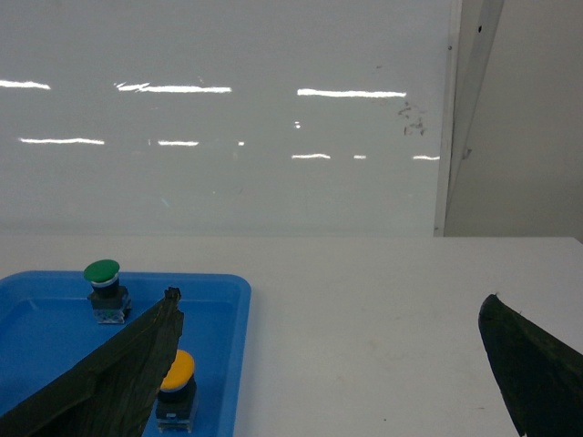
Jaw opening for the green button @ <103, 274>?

3.8 cm

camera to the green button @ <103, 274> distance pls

41.2 cm

